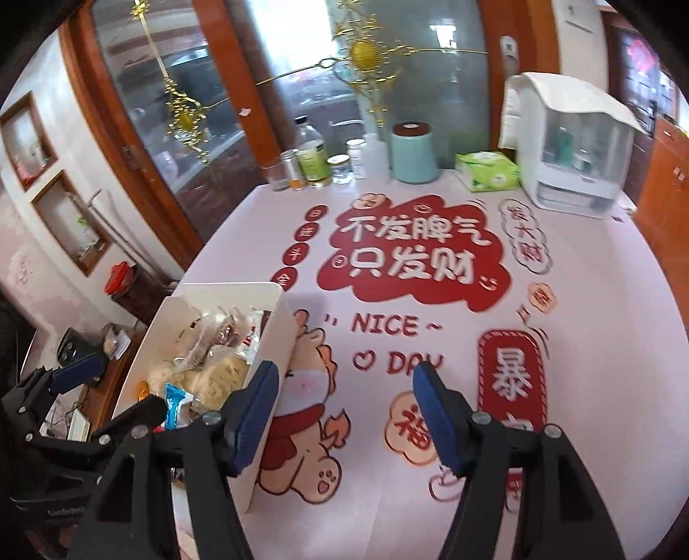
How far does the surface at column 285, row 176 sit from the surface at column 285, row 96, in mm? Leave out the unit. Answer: 243
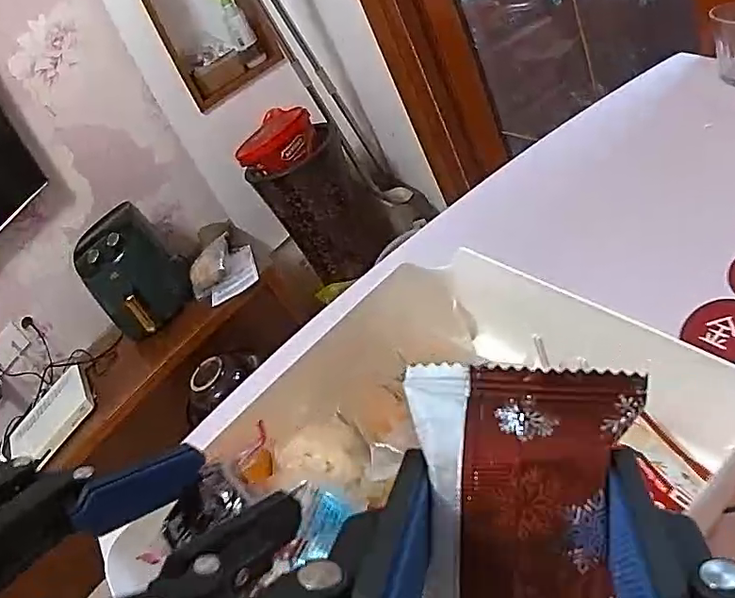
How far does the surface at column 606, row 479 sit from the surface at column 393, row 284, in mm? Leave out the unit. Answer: 287
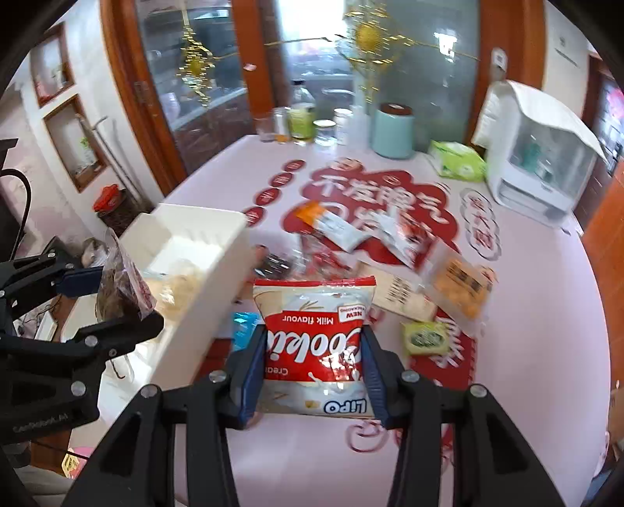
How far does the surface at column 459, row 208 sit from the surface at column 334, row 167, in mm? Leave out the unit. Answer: 305
